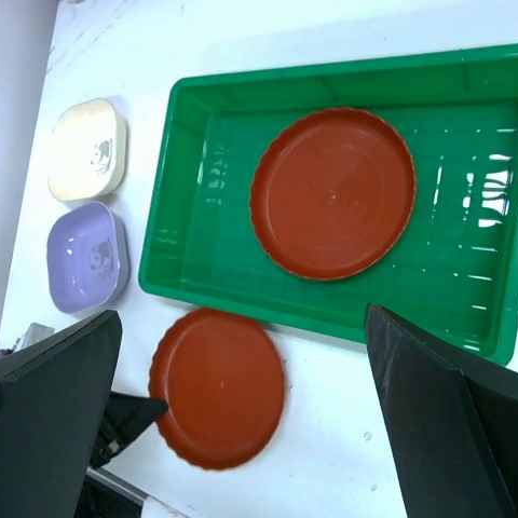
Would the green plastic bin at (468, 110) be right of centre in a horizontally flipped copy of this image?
No
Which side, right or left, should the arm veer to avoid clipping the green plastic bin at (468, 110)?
Left
